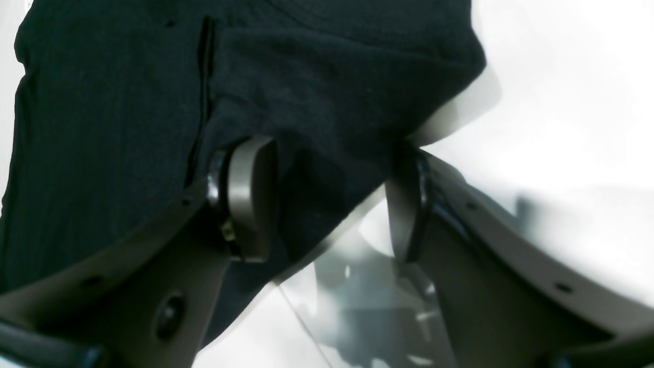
At which pixel can you see the glossy worktop, and how far away, in cm? Answer: (562,102), 12.1 centimetres
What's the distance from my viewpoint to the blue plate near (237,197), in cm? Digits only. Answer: Not in view
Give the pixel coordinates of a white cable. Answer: No white cable in this image
